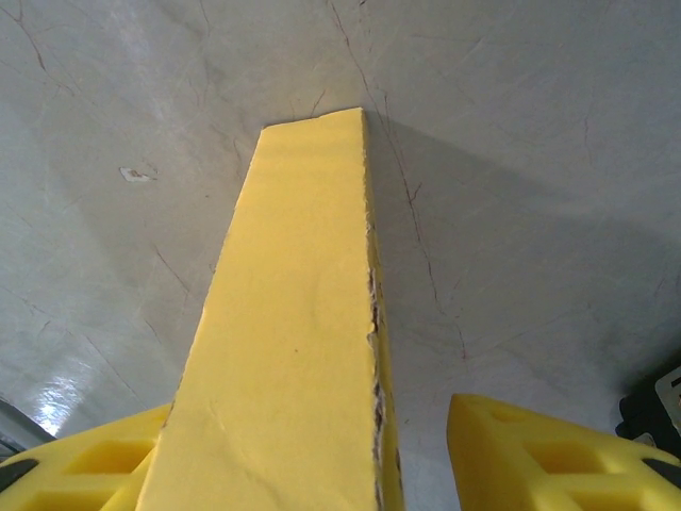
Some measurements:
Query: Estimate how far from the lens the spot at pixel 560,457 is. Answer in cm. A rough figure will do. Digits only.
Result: 7
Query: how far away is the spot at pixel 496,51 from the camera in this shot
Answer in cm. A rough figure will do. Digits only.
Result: 11
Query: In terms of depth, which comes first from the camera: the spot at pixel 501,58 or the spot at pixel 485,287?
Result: spot at pixel 501,58
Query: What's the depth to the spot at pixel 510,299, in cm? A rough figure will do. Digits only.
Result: 17
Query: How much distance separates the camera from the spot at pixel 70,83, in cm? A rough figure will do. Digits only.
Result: 12
